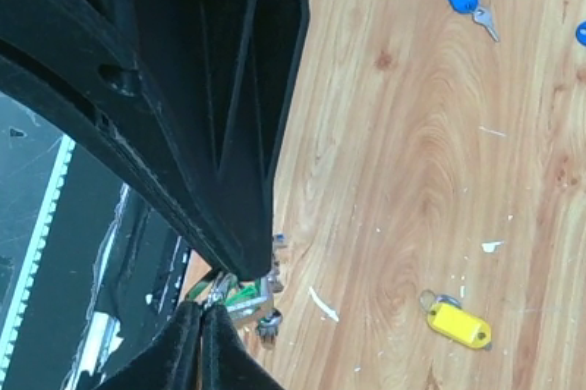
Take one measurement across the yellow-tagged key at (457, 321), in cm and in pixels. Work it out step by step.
Physical size ≈ 5.7 cm
Edges: (421, 303), (491, 338)
Size in pixels = √((491 − 421)² + (338 − 303)²) = 78 px
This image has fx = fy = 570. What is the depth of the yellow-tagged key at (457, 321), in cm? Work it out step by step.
Distance from the camera = focal length × physical size ÷ size in pixels = 570 × 5.7 ÷ 78 = 41.7 cm
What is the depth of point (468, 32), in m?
0.473
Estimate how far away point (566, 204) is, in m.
0.443
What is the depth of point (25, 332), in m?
0.456
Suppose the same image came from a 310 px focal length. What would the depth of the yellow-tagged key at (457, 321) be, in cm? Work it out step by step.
Distance from the camera = focal length × physical size ÷ size in pixels = 310 × 5.7 ÷ 78 = 22.7 cm
